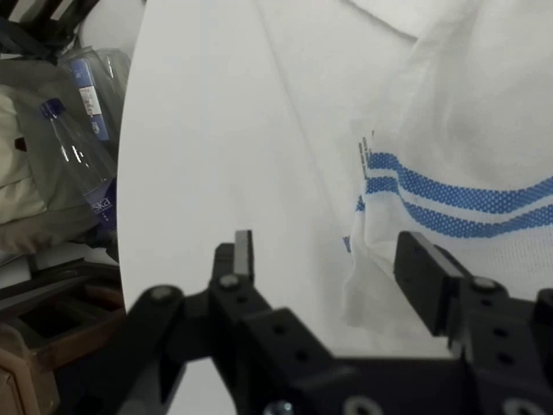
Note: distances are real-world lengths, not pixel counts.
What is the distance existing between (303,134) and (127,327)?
201 mm

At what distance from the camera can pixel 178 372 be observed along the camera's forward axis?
0.116 meters

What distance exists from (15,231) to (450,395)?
0.676m

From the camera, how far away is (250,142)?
1.002ft

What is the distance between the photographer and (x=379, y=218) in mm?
248

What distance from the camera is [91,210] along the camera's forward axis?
0.634 m

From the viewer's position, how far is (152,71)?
34.8 centimetres

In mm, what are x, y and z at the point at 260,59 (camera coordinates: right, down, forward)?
(-11, -99, 284)

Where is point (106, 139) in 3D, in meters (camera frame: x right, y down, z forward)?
(-0.244, -0.097, 0.590)

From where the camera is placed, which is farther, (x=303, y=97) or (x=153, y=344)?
(x=303, y=97)

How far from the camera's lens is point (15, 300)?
78.4 cm

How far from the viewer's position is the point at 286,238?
1.006 feet

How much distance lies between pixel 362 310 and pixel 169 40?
0.812 feet

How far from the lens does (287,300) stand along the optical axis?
0.319 meters

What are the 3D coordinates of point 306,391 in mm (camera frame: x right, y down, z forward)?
(5, 33, 77)

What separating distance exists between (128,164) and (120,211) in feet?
0.183

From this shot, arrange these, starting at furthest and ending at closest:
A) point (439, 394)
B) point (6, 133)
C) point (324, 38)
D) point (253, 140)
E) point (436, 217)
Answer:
point (6, 133), point (253, 140), point (324, 38), point (436, 217), point (439, 394)

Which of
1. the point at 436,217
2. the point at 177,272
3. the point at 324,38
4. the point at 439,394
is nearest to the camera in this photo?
the point at 439,394

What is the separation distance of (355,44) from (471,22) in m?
0.060

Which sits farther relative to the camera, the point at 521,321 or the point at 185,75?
the point at 185,75

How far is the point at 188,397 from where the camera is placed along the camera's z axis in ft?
1.393

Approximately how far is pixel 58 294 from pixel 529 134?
785 millimetres

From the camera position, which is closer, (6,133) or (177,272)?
(177,272)
